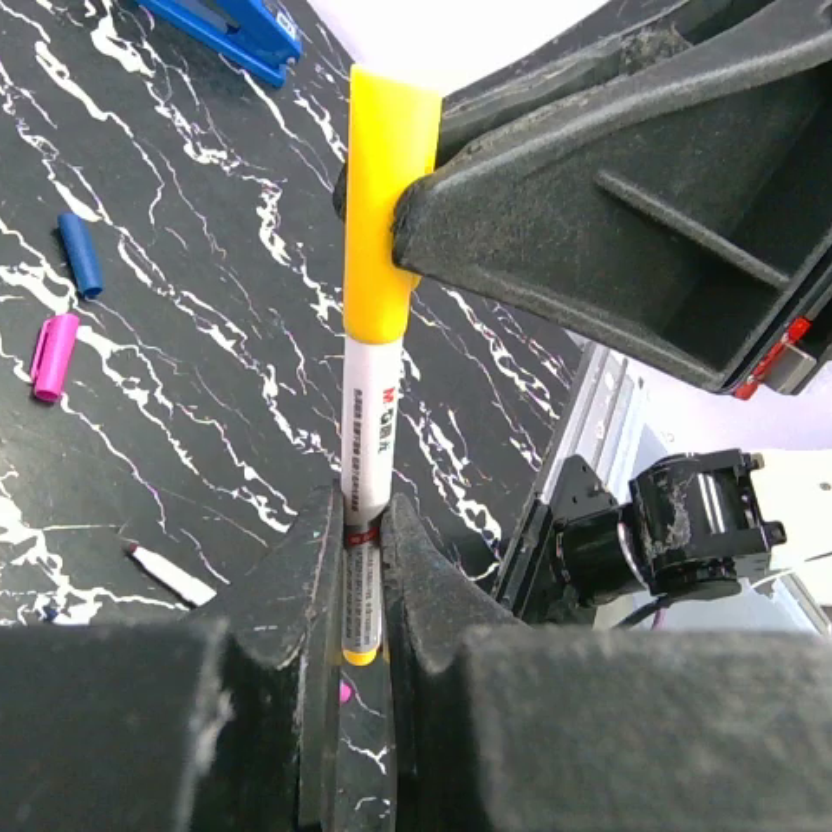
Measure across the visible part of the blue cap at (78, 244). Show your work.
True size ≈ 4.5 cm
Opposite edges: (69, 213), (94, 296)
Size in the image = √((94 - 69)² + (296 - 213)²) = 87 px
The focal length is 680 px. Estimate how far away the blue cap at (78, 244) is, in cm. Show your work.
Distance = focal length × true size / size in the image = 680 × 4.5 / 87 = 35.2 cm
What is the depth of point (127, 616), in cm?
29.1
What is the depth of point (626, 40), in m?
0.115
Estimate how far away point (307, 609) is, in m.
0.085
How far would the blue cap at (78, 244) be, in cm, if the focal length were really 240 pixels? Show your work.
Distance = focal length × true size / size in the image = 240 × 4.5 / 87 = 12.4 cm
